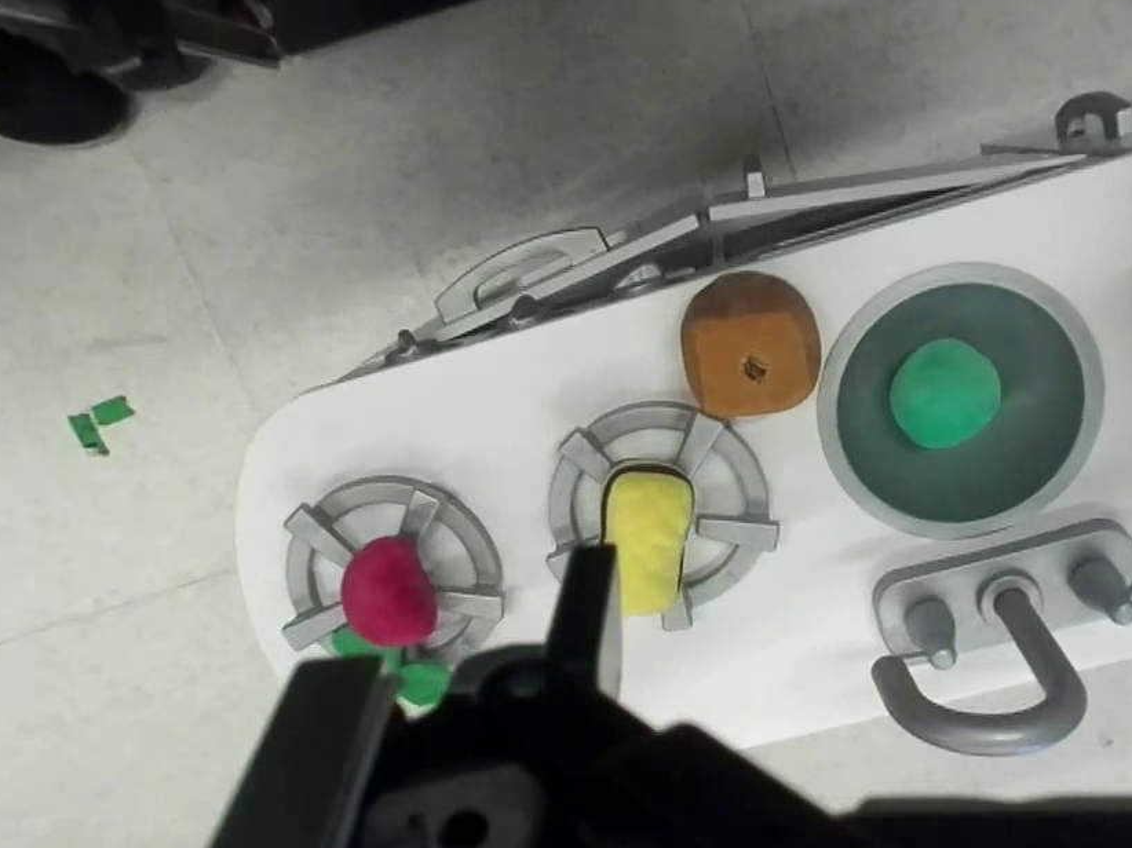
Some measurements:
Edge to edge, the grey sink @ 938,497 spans 16.1 centimeters.
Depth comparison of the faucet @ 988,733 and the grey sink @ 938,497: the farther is the grey sink.
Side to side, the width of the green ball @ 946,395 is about 6.4 centimeters.
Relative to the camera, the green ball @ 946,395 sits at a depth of 58.1 centimeters.
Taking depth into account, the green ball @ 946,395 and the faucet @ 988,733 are 20.0 centimeters apart.
